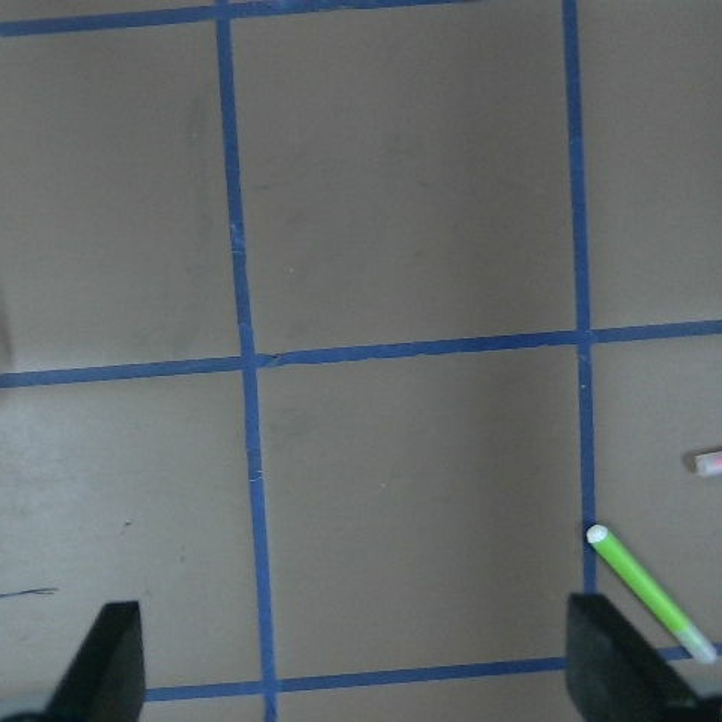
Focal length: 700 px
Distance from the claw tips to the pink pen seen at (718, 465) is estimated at 445 mm.
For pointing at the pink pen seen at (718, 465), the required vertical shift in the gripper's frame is down.
